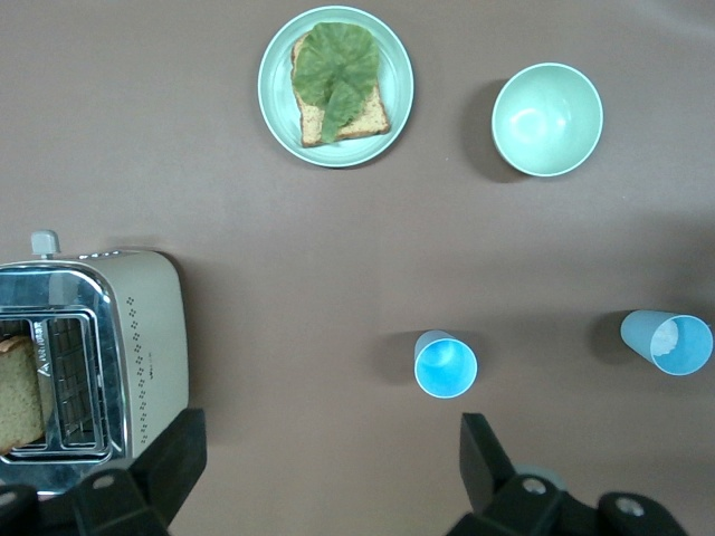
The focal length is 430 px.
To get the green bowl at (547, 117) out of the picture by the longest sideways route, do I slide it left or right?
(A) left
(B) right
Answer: A
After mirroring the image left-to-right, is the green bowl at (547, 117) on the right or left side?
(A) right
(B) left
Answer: B
